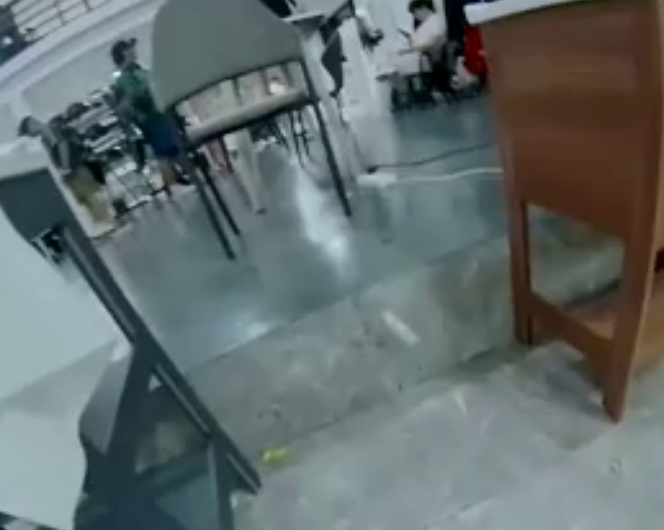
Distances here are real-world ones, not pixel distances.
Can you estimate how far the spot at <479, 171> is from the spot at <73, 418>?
149.9 cm

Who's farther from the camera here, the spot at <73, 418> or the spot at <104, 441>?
the spot at <104, 441>

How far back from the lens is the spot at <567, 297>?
99.0 cm

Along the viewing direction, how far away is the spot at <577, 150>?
59.7 cm

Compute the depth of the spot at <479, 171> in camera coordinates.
148.8 cm

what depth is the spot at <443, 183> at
144.0 cm

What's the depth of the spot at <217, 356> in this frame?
81.7 cm

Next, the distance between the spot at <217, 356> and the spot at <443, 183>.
102.1 cm

